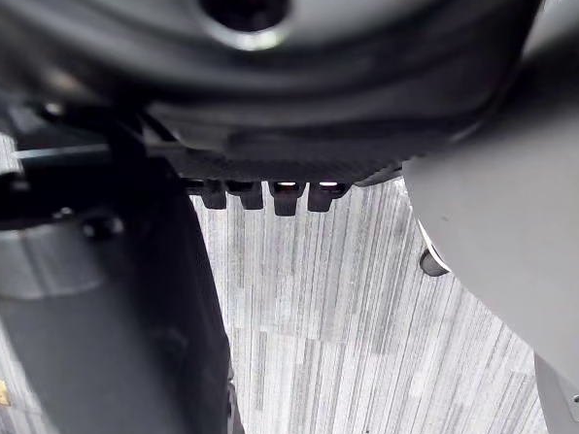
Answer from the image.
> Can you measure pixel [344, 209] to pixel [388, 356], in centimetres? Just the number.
38.6
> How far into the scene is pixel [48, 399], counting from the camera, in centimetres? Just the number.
5.5
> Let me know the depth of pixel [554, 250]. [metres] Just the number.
0.066
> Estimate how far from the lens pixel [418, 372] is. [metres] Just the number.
0.692
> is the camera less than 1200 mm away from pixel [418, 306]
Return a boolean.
true
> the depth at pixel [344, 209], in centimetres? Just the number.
59.3
